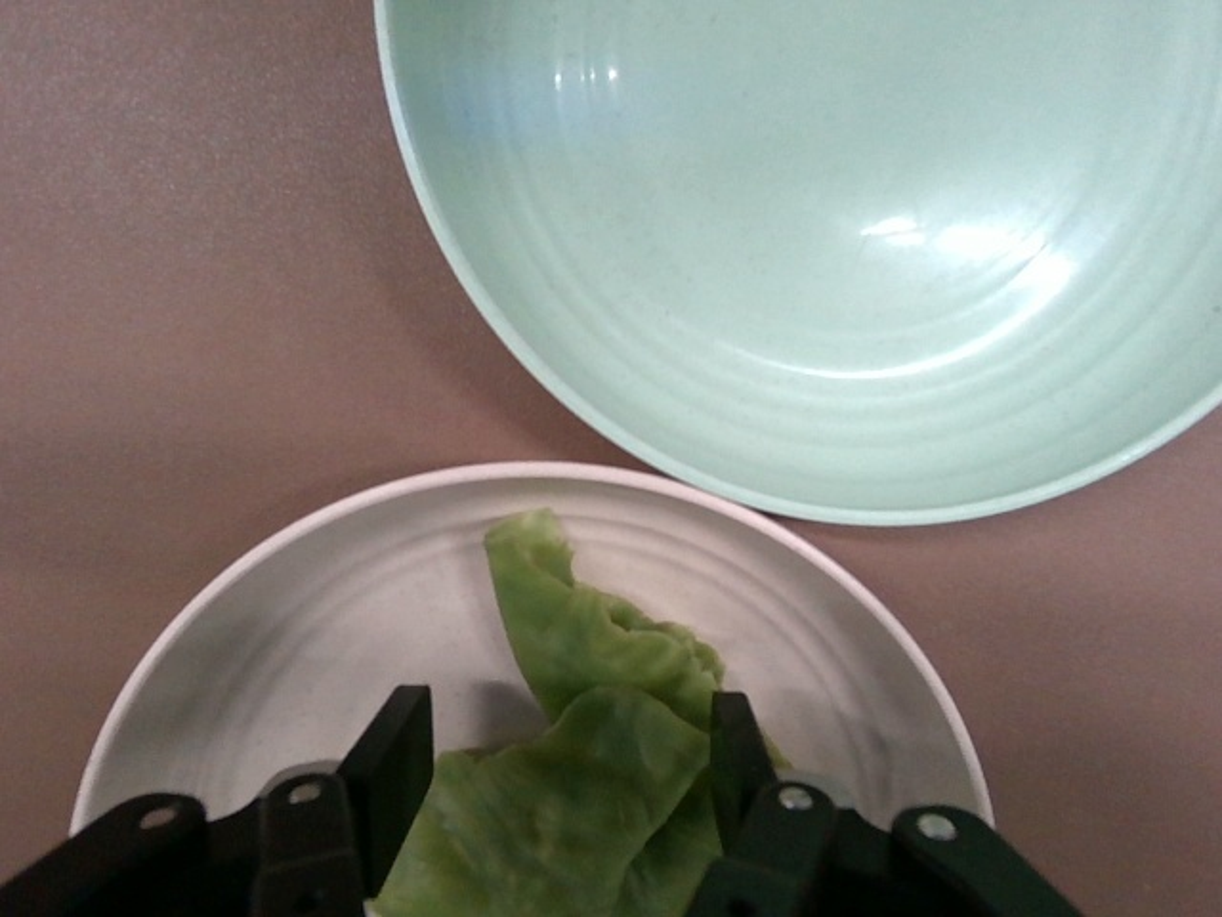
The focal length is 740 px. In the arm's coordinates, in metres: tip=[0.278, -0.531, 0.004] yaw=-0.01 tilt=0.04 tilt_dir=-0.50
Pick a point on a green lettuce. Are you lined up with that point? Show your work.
Green lettuce: at (583, 765)
Spot straight below the gripper: (570, 746)
Error right in the image ≈ 0.003 m
Error up in the image ≈ 0.001 m
Image right, in the arm's axes = (cos(yaw), sin(yaw)) = (cos(-0.01), sin(-0.01)) = (1.000, -0.010)
Image up, in the arm's axes = (-sin(yaw), cos(yaw)) = (0.010, 1.000)
Move = error right * image right + error up * image up = 0.003 * (1.000, -0.010) + 0.001 * (0.010, 1.000) = (0.003, 0.001) m
Target = tip + move = (0.278, -0.531) + (0.003, 0.001) = (0.281, -0.530) m
Length of the move = sqrt(0.003^2 + 0.001^2) = 0.003 m
Lined up (within 0.02 m)? 0.003 < 0.02, so yes
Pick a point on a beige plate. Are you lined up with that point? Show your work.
Beige plate: at (289, 623)
Spot straight below the gripper: (570, 746)
Error right in the image ≈ -0.060 m
Error up in the image ≈ 0.029 m
Image right, in the arm's axes = (cos(yaw), sin(yaw)) = (cos(-0.01), sin(-0.01)) = (1.000, -0.010)
Image up, in the arm's axes = (-sin(yaw), cos(yaw)) = (0.010, 1.000)
Move = error right * image right + error up * image up = -0.060 * (1.000, -0.010) + 0.029 * (0.010, 1.000) = (-0.060, 0.030) m
Target = tip + move = (0.278, -0.531) + (-0.060, 0.030) = (0.218, -0.501) m
Length of the move = sqrt((-0.060)^2 + 0.030^2) = 0.067 m
Lined up (within 0.02 m)? 0.067 >= 0.02, so no
